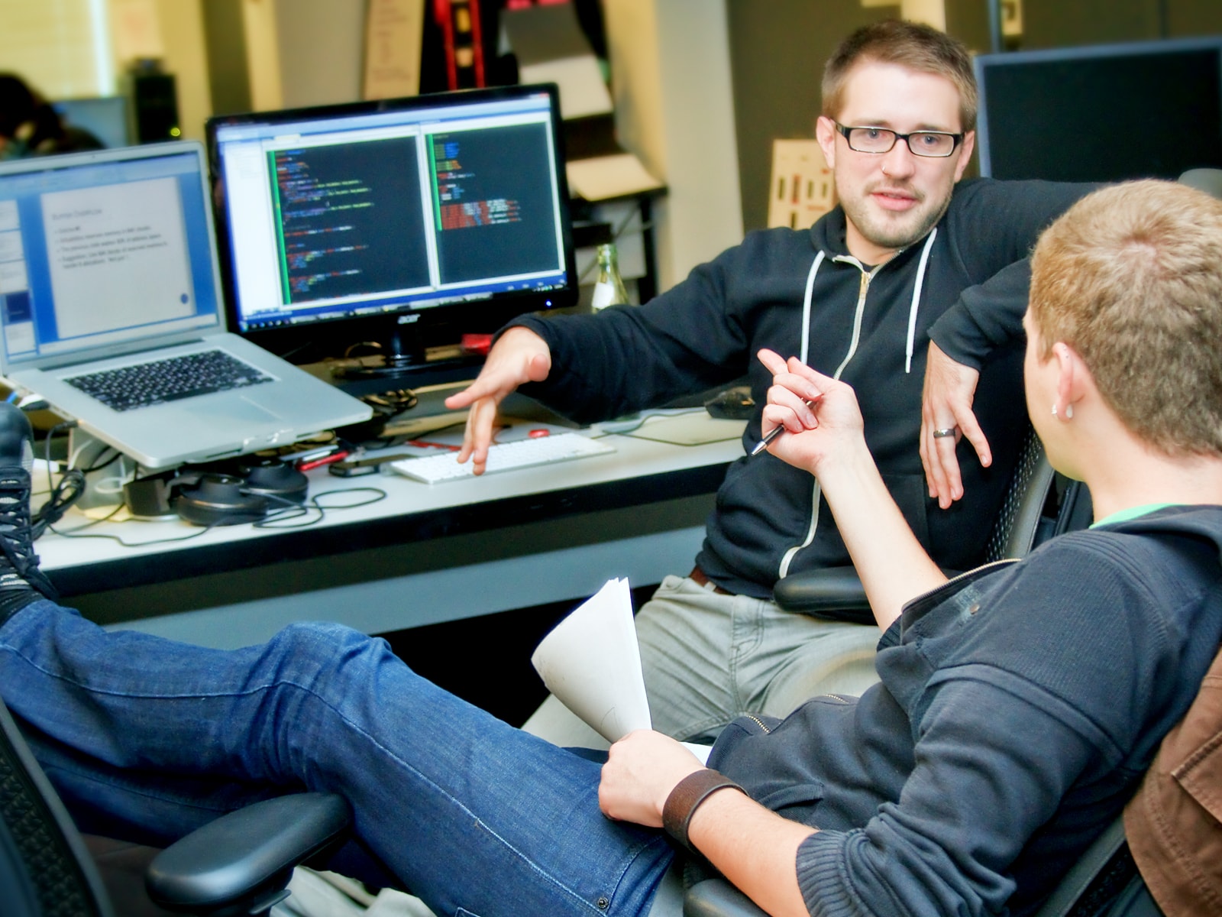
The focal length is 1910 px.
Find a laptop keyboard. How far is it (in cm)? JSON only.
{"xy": [169, 379], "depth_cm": 241.9}
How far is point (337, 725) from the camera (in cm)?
191.0
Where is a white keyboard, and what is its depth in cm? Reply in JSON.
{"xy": [502, 458], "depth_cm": 246.0}
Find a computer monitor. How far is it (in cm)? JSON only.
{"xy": [394, 224], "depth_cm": 260.0}
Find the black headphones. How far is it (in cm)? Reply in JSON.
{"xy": [219, 493], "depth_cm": 227.4}
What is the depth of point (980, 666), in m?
1.592
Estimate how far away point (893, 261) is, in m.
2.244
